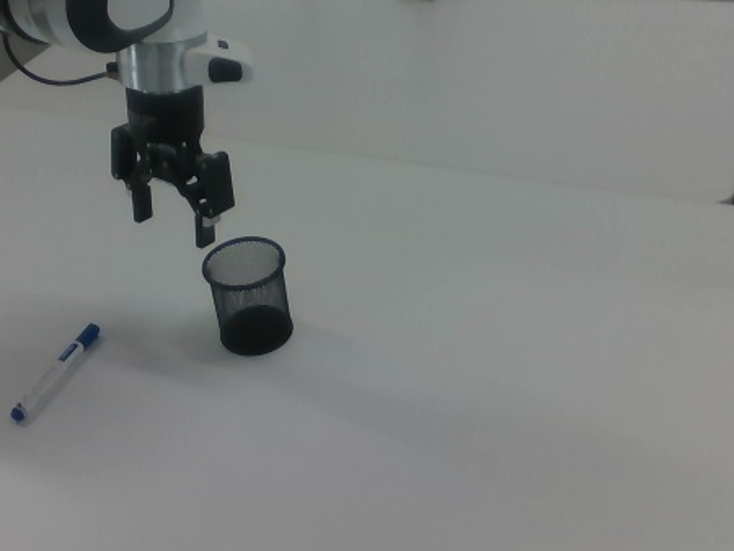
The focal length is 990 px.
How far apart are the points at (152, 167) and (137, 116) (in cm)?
7.2
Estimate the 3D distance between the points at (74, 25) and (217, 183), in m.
0.221
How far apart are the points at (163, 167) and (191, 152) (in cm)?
3.2
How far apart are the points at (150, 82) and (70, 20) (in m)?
0.125
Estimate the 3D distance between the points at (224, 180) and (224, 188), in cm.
0.8
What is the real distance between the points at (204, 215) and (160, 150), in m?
0.078
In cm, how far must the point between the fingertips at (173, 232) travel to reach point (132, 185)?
6.5
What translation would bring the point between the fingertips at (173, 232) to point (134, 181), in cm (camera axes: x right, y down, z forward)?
-4.0, -5.2, -0.6
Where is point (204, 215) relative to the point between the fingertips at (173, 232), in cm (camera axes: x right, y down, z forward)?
3.6, -1.8, -5.2
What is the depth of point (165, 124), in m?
0.937
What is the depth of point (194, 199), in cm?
97.0
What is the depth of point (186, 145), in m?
0.955
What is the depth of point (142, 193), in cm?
104.0
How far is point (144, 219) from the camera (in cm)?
105.3
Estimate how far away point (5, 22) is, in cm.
86.2
